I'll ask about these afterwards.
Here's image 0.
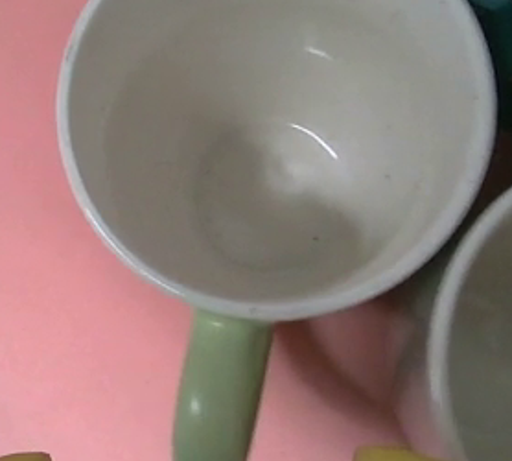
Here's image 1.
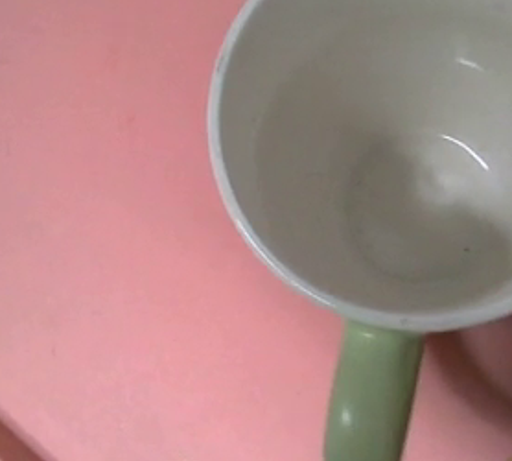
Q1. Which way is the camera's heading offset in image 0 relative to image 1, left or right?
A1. right

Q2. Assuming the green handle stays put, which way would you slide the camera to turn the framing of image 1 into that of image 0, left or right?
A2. right

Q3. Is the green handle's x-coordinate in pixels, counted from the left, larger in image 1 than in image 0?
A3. yes

